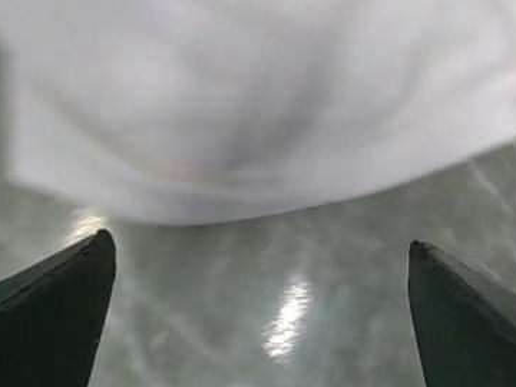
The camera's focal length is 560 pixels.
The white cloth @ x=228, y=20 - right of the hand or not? no
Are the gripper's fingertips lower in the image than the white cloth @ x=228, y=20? yes
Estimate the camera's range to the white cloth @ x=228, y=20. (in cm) 23.4 cm
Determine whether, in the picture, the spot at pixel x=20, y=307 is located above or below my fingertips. below
